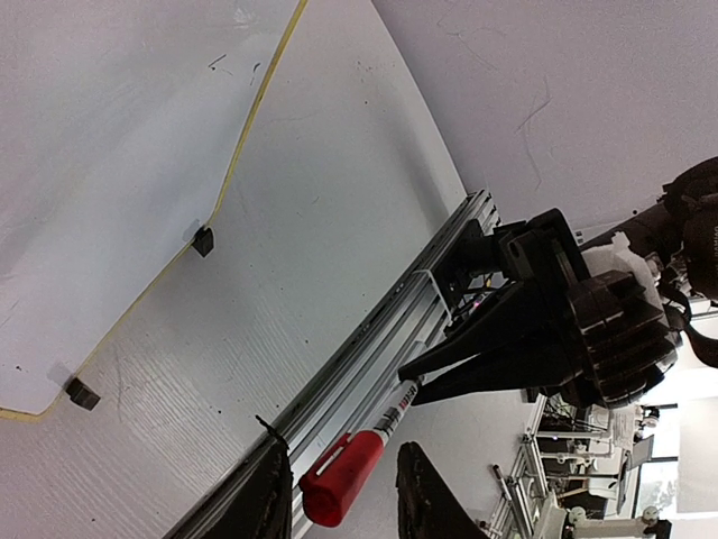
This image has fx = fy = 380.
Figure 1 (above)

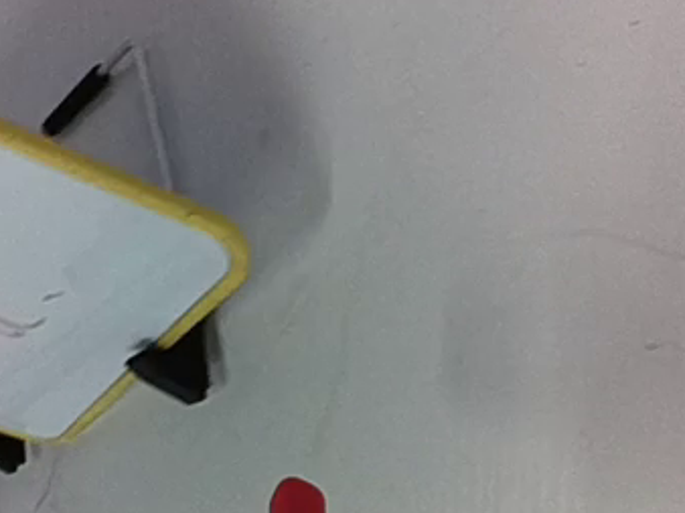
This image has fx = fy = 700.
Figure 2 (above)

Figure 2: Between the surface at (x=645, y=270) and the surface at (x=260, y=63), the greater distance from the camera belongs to the surface at (x=260, y=63).
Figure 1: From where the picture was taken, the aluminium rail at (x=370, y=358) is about 437 mm away.
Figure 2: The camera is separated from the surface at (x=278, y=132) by 259 mm.
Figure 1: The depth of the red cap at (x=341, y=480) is 88 mm.
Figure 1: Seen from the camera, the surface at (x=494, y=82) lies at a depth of 622 mm.
